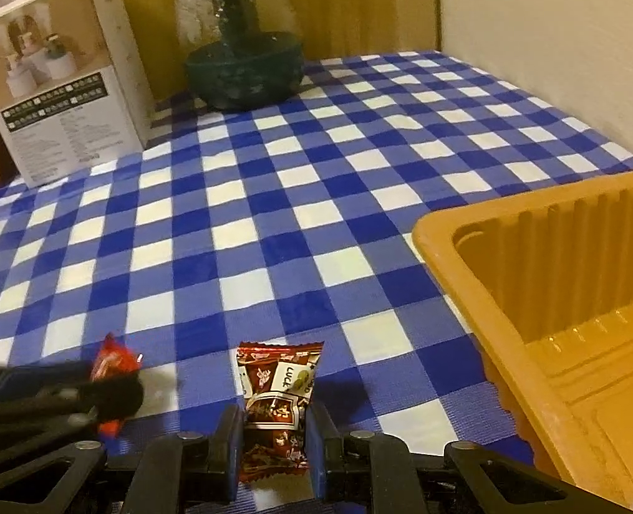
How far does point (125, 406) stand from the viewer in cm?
17.0

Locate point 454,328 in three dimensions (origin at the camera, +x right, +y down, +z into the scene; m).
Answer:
(0.067, 0.033, 0.218)

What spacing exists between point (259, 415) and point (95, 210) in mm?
281

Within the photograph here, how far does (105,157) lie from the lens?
16.46 inches

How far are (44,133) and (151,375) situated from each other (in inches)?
12.18

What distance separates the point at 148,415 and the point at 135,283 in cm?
10.1

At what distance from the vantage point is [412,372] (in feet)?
0.657

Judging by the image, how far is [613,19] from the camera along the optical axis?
0.313 meters

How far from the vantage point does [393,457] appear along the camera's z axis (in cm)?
8.2

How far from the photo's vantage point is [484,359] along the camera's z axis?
19.1 cm

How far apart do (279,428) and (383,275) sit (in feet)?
0.443

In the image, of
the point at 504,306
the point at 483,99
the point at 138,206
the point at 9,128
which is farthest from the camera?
the point at 483,99

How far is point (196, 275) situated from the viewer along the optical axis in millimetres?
270

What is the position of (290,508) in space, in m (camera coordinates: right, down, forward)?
(-0.008, 0.093, 0.155)

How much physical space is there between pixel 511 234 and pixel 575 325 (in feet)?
0.238

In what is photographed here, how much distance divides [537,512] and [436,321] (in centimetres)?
16.4

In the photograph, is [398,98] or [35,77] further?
[398,98]

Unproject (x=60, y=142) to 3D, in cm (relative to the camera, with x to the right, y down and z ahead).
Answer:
(-24.5, -11.7, 39.7)

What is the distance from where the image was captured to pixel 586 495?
64 mm

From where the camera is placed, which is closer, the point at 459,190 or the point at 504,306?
the point at 504,306

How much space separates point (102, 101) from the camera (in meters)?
0.385

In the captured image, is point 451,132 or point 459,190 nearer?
point 459,190

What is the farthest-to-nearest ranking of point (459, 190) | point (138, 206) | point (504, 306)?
1. point (138, 206)
2. point (459, 190)
3. point (504, 306)
